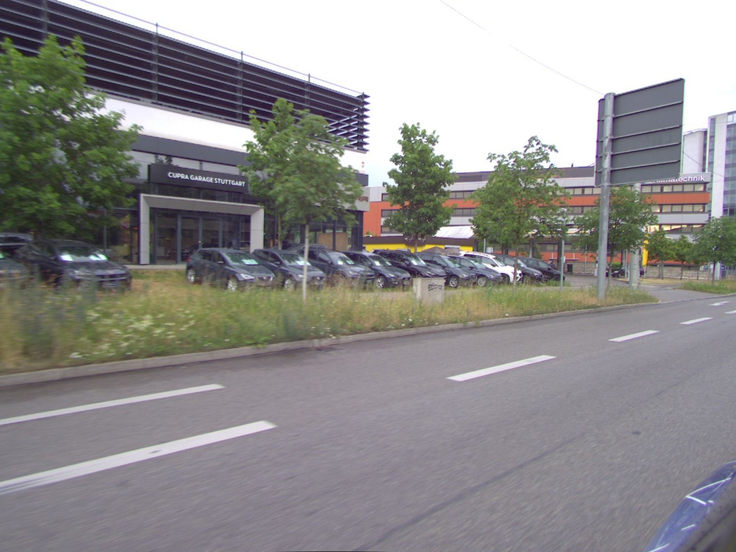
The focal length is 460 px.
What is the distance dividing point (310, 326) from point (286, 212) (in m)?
3.30

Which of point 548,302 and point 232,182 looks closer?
point 548,302

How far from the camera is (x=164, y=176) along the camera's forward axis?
2473 centimetres

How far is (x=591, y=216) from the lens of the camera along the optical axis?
2348 centimetres

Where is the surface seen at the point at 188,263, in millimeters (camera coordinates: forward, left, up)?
(17393, 7008, 481)

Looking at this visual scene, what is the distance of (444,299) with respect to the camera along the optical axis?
1441 centimetres

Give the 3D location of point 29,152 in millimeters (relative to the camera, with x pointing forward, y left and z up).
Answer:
(13018, 10220, 3585)

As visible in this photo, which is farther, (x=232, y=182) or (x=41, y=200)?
(x=232, y=182)

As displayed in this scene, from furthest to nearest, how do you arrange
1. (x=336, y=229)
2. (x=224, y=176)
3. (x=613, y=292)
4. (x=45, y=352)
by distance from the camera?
1. (x=336, y=229)
2. (x=224, y=176)
3. (x=613, y=292)
4. (x=45, y=352)

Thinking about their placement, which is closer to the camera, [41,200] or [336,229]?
[41,200]

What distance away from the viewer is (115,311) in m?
7.76

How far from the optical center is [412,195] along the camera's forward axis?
29603 mm

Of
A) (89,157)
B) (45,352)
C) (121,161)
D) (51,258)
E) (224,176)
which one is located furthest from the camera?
(224,176)

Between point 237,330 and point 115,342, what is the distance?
204 cm

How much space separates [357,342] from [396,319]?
1.74 metres

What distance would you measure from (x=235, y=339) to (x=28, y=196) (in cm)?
1013

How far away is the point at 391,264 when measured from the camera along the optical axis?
22182 mm

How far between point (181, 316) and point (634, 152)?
19575 millimetres

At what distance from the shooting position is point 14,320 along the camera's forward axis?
606cm

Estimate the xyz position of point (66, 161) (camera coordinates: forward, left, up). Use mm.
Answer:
(15346, 10656, 3885)

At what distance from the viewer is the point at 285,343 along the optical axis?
331 inches

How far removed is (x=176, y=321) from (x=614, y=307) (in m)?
17.6

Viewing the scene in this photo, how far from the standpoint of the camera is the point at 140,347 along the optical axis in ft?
22.3
